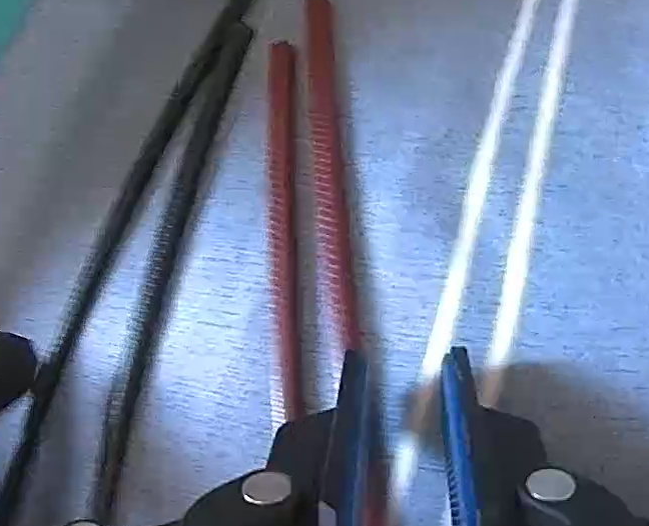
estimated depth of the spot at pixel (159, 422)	161 mm.
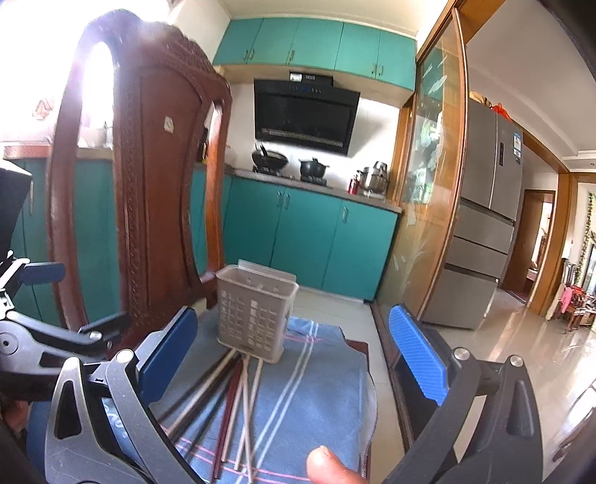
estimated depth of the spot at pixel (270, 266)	1778 mm.
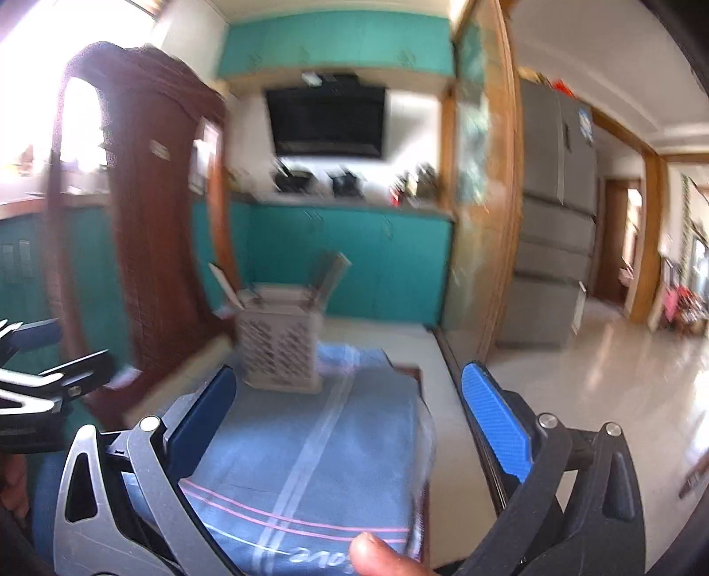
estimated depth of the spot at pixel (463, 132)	1452 mm.
